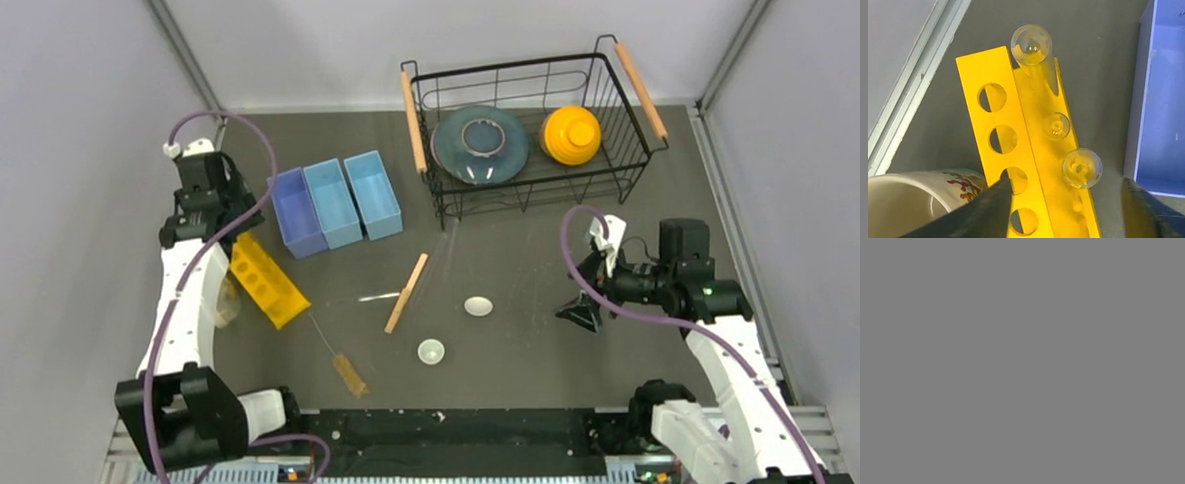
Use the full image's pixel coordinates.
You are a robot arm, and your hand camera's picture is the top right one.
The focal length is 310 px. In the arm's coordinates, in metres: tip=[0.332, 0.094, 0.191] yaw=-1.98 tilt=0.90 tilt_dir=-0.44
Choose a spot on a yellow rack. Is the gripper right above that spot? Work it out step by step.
Yellow rack: pixel (1036, 227)
Going straight down, the gripper lands at: (1061, 171)
Gap right in the picture ≈ -0.019 m
Gap up in the picture ≈ -0.039 m
Picture right, in the arm's axes = (cos(yaw), sin(yaw)) = (cos(-1.98), sin(-1.98)) = (-0.398, -0.917)
Picture up, in the arm's axes = (-sin(yaw), cos(yaw)) = (0.917, -0.398)
Move = gap right * picture right + gap up * picture up = -0.019 * (-0.398, -0.917) + (-0.039) * (0.917, -0.398) = (-0.028, 0.033) m
New position = tip + move = (0.332, 0.094) + (-0.028, 0.033) = (0.304, 0.127) m
Distance to move = sqrt((-0.028)^2 + 0.033^2) = 0.043 m
Lined up (within 0.02 m)? 0.043 >= 0.02, so no
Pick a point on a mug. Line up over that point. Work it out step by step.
Mug: pixel (878, 206)
Going straight down, the gripper lands at: (1061, 171)
Gap right in the picture ≈ -0.135 m
Gap up in the picture ≈ -0.021 m
Picture right, in the arm's axes = (cos(yaw), sin(yaw)) = (cos(-1.98), sin(-1.98)) = (-0.398, -0.917)
Picture up, in the arm's axes = (-sin(yaw), cos(yaw)) = (0.917, -0.398)
Move = gap right * picture right + gap up * picture up = -0.135 * (-0.398, -0.917) + (-0.021) * (0.917, -0.398) = (0.034, 0.132) m
New position = tip + move = (0.332, 0.094) + (0.034, 0.132) = (0.366, 0.226) m
Distance to move = sqrt(0.034^2 + 0.132^2) = 0.136 m
Lined up before moving (within 0.02 m)? 0.136 >= 0.02, so no
